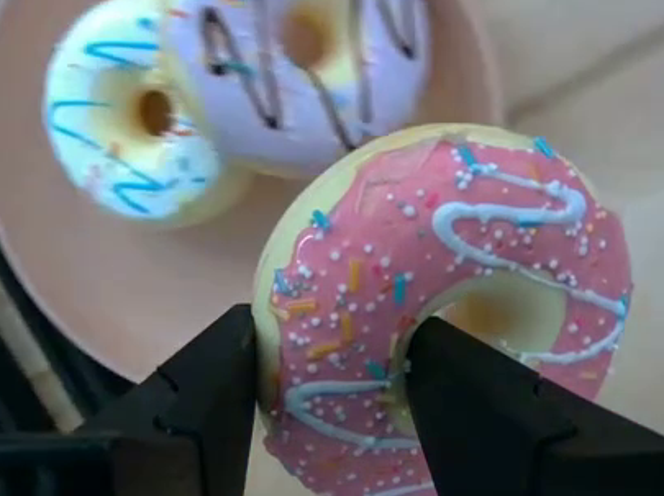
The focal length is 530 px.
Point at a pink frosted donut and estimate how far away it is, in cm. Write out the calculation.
Location: (453, 225)
Endpoints: (268, 417), (592, 191)
Apparent size = √((592 - 268)² + (417 - 191)²) = 395 px
Actual size ≈ 7.1 cm
Distance = focal length × actual size / apparent size = 530 × 7.1 / 395 = 9.5 cm
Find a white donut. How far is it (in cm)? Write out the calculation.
Location: (140, 159)
Endpoints: (80, 19), (181, 225)
Apparent size = √((181 - 80)² + (225 - 19)²) = 229 px
Actual size ≈ 7.9 cm
Distance = focal length × actual size / apparent size = 530 × 7.9 / 229 = 18.3 cm
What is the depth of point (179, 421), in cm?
6.1
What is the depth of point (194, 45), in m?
0.145
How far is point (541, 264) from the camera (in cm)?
9.4
